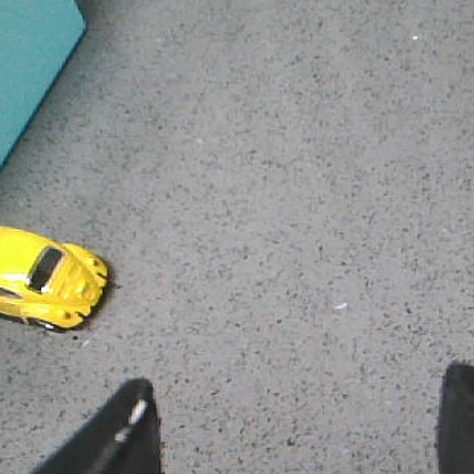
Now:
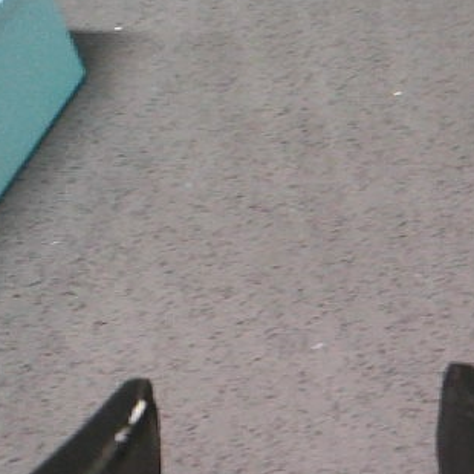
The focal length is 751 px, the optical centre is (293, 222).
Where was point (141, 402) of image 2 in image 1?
on the gripper
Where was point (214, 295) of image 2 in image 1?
[232, 256]
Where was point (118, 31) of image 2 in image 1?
out of view
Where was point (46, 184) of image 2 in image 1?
[52, 143]
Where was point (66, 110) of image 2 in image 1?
[68, 65]
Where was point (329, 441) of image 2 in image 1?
[357, 404]
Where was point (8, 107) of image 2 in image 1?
[8, 64]
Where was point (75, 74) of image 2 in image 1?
[76, 26]
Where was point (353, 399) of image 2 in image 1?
[381, 361]
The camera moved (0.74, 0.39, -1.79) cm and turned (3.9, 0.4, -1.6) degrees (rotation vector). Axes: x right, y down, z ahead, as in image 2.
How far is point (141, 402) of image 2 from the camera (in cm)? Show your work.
Match in image 1: it moves with the camera, so can't triangulate
Estimated depth ≈ 10.1 cm
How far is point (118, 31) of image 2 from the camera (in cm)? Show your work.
Match in image 1: out of view, so can't triangulate
Estimated depth ≈ 61.3 cm
